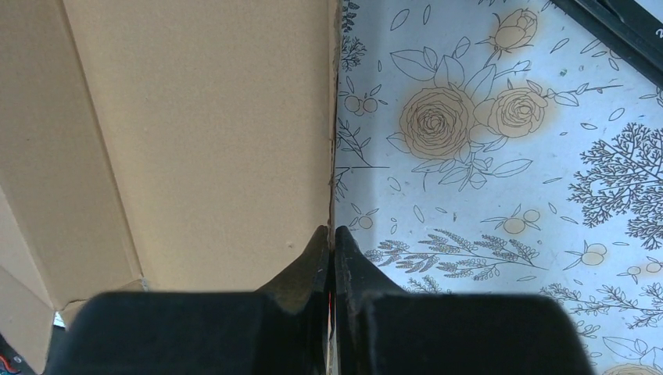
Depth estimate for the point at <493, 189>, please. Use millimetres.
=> ~194 mm
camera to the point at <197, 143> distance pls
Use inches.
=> ~8.7 in
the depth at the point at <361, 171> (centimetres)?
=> ~21.0 cm
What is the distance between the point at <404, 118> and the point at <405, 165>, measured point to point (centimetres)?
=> ~2.8 cm
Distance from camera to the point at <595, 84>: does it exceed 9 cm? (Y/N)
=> Y
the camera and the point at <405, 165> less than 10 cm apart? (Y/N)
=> N
